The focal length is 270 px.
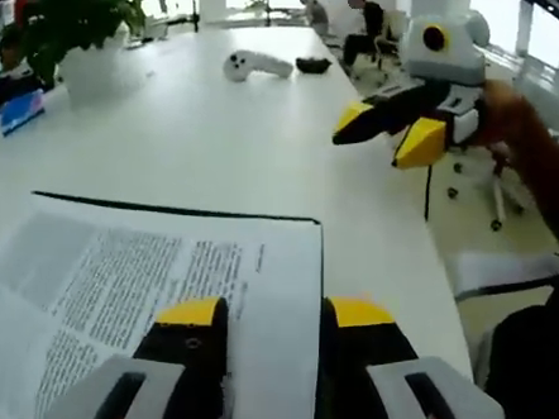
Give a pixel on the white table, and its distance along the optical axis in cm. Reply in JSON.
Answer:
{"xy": [233, 144], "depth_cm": 27.8}

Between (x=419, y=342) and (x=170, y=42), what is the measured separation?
1.479m

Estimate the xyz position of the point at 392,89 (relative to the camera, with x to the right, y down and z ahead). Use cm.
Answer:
(10.4, -10.7, 21.1)

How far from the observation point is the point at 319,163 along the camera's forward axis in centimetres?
25.1

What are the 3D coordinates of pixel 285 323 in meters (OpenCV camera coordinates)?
(0.003, 0.060, 0.132)

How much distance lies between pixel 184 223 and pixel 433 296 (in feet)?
0.583

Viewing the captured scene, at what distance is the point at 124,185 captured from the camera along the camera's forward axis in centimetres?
22.6

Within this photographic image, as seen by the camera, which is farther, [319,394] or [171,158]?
[171,158]

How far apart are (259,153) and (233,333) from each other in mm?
183

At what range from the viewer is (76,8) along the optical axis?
0.892 feet

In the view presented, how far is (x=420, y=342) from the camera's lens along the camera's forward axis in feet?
0.408

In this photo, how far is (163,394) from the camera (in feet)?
0.157

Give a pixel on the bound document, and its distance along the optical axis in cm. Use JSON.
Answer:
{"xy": [105, 276], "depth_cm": 14.6}

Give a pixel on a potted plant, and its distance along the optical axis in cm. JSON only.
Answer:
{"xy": [94, 24], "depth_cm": 32.5}

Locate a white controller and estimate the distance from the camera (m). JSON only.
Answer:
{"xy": [258, 66], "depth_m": 0.448}

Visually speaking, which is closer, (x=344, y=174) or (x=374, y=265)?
(x=374, y=265)

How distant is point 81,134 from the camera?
1.050 feet

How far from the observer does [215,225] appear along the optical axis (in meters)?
0.184

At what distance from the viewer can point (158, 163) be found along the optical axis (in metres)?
0.252

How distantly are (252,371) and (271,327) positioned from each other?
2.6 cm

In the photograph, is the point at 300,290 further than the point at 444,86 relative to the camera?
No
